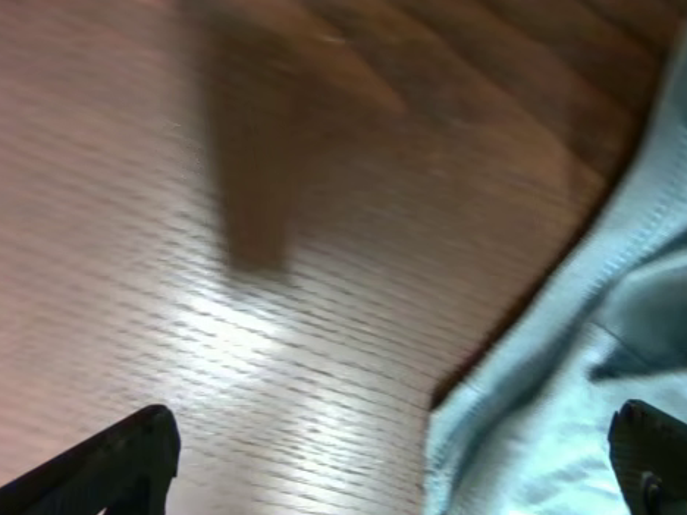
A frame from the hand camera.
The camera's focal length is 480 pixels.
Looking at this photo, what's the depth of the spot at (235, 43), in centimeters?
Approximately 11.8 cm
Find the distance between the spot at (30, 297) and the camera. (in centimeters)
Approximately 13.9 cm
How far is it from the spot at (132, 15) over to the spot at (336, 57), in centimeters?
Approximately 4.8 cm
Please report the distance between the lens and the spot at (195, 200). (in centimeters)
Approximately 13.0 cm
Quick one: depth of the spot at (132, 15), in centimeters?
Approximately 11.6 cm
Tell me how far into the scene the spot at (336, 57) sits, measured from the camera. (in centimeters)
Approximately 11.8 cm
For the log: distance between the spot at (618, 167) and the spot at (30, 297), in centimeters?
Approximately 16.7 cm
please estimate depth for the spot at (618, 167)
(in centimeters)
Approximately 12.5 cm
